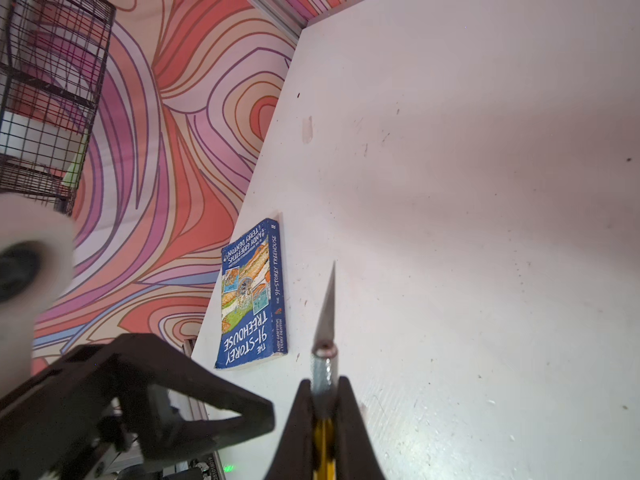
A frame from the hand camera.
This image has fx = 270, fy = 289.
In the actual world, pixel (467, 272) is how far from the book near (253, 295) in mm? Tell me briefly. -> Roughly 301 mm.
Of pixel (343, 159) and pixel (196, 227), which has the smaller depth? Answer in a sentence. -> Pretty sure it's pixel (343, 159).
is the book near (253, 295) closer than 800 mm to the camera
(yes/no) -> yes
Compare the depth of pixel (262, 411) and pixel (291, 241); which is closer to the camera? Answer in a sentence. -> Pixel (262, 411) is closer to the camera.
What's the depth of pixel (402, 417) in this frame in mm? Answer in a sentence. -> It's 231 mm away.
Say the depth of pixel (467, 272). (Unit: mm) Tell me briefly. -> 217 mm, roughly.
